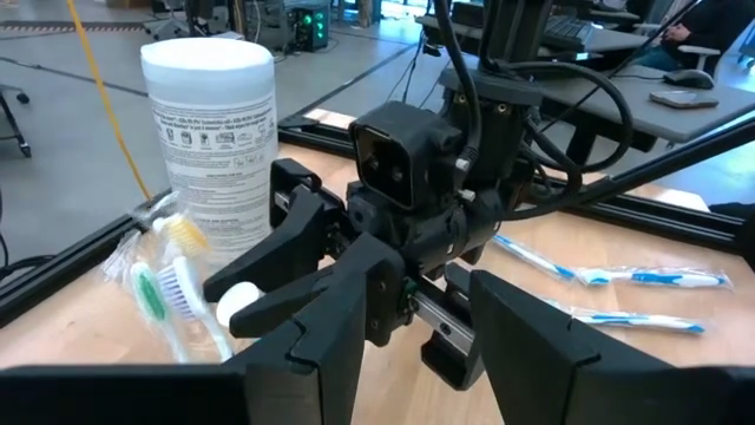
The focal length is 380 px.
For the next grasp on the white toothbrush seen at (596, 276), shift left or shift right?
Right, that's it.

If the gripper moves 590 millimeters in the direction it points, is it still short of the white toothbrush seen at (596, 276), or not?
No.

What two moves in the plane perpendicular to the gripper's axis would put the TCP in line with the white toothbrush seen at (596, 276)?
Move 239 millimeters right and 161 millimeters down.

